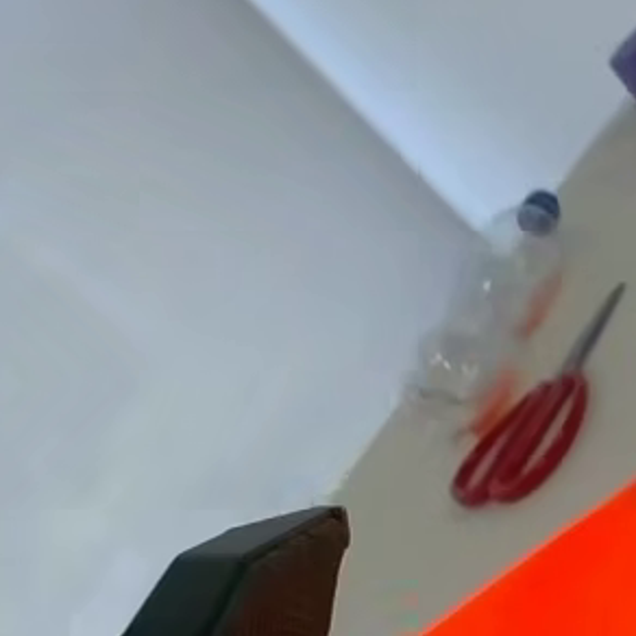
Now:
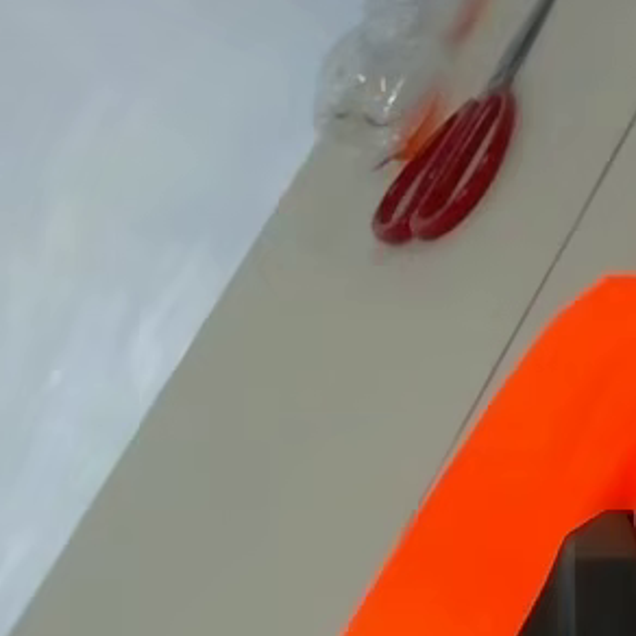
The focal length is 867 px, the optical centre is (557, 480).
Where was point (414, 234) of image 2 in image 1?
[493, 497]
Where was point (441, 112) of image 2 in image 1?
[514, 392]
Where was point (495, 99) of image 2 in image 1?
[568, 380]
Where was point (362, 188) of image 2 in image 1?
[436, 457]
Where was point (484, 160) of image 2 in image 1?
[560, 434]
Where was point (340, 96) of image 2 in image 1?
[426, 378]
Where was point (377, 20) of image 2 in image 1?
[460, 318]
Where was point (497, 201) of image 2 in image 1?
[574, 468]
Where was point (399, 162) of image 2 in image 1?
[476, 434]
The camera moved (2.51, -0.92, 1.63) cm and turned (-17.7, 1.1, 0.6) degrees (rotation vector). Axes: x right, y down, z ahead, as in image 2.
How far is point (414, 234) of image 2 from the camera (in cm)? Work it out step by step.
Same point in image 1: (493, 497)
Lens distortion: small
Without the rotation = (493, 497) rotated by (17.7, -1.1, -0.6) degrees = (472, 223)
Disparity in x = 472 - 414 = 58 px
Pixels from centre = 472 - 557 = -85 px
Depth = (focal length * move right - pixels from centre * move ahead) / disparity = (867 * 2.51 - (-85) * 1.63) / 58 = (2176.17 - (-138.55)) / 58 = 2314.72 / 58 = 39.9 cm
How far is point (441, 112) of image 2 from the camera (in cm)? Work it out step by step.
Same point in image 1: (514, 392)
Lens distortion: small
Without the rotation = (514, 392) rotated by (17.7, -1.1, -0.6) degrees = (490, 103)
Disparity in x = 490 - 441 = 49 px
Pixels from centre = 490 - 557 = -67 px
Depth = (focal length * move right - pixels from centre * move ahead) / disparity = (867 * 2.51 - (-67) * 1.63) / 49 = (2176.17 - (-109.21)) / 49 = 2285.38 / 49 = 46.6 cm
